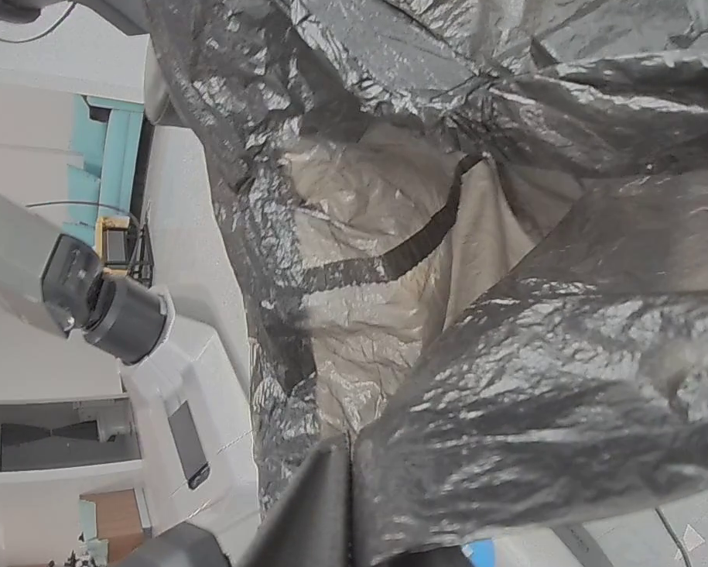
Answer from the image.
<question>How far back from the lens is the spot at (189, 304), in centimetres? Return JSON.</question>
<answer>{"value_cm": 45.7}</answer>
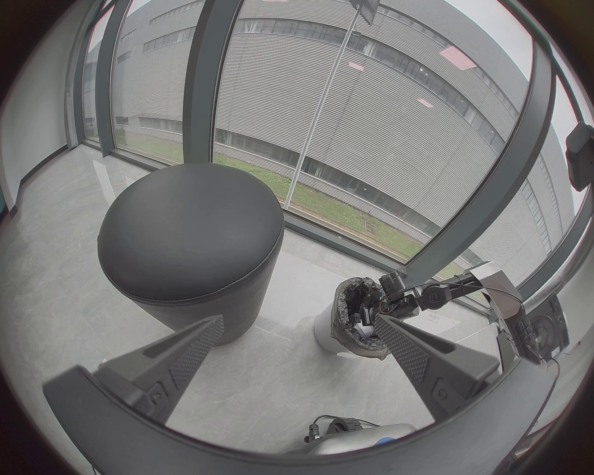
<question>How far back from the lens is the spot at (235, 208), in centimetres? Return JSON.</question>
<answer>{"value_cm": 23.5}</answer>
